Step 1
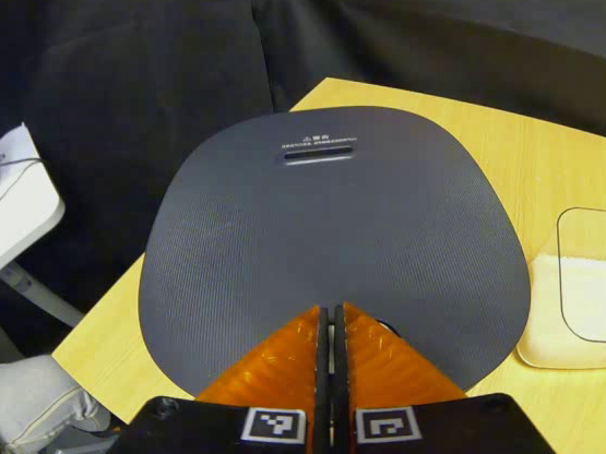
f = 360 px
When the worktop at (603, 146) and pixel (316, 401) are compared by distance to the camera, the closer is pixel (316, 401).
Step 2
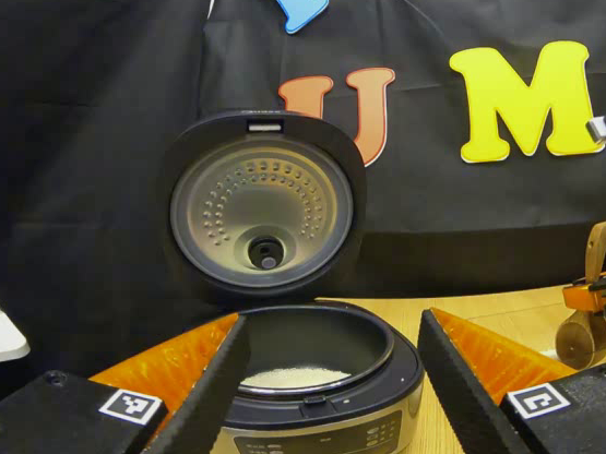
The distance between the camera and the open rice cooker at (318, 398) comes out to 211 millimetres.
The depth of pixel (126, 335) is 834 millimetres.
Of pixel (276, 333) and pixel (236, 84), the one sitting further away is pixel (236, 84).
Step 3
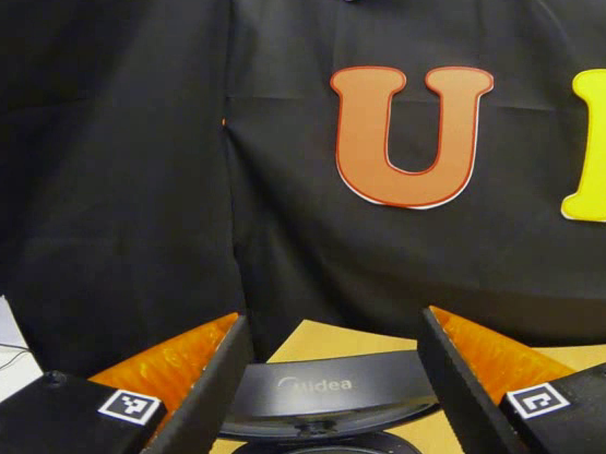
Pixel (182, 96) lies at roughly 657 millimetres from the camera.
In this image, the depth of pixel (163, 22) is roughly 564 millimetres.
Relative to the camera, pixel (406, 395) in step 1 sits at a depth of 85 millimetres.
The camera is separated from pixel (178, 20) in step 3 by 579 millimetres.
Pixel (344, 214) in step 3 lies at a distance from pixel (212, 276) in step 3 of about 391 millimetres.
